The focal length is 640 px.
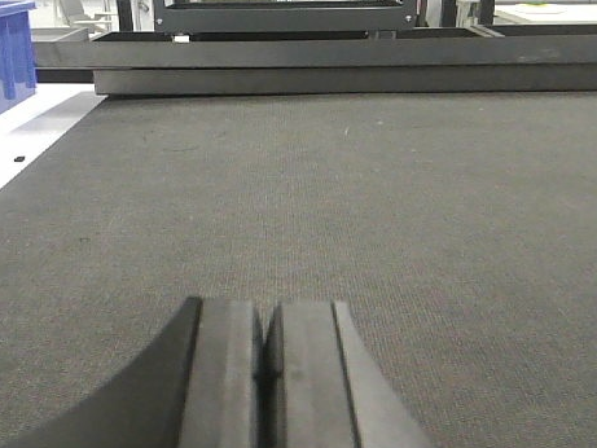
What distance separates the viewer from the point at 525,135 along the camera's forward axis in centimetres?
78.4

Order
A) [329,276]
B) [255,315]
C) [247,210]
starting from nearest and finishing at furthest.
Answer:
[255,315], [329,276], [247,210]

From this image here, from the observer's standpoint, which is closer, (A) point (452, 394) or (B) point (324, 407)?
(B) point (324, 407)

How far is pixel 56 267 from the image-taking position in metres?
0.458

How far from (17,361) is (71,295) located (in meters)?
0.076

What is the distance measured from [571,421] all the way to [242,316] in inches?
10.32

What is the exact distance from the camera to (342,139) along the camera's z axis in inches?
30.04

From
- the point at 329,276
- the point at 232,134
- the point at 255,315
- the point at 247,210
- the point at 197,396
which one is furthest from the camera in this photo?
the point at 232,134

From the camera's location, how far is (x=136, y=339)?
371 millimetres

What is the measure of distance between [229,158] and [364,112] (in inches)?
10.07

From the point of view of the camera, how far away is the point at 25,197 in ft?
1.970

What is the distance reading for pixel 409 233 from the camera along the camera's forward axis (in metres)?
0.516

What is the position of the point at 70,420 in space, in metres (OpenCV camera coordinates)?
(-0.028, 0.025, 0.079)

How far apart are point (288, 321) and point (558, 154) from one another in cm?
67.8

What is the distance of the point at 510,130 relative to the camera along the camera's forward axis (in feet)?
2.629

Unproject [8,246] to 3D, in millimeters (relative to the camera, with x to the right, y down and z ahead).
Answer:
(-229, 18, 491)

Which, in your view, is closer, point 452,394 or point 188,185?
point 452,394

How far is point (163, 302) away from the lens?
410 millimetres

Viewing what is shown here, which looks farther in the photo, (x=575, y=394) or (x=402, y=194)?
(x=402, y=194)

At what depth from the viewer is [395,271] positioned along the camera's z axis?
1.491 ft

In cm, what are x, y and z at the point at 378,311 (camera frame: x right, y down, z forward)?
(5.0, 5.4, 40.2)

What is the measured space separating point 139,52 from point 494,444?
0.794 m

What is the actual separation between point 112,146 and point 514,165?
453 mm
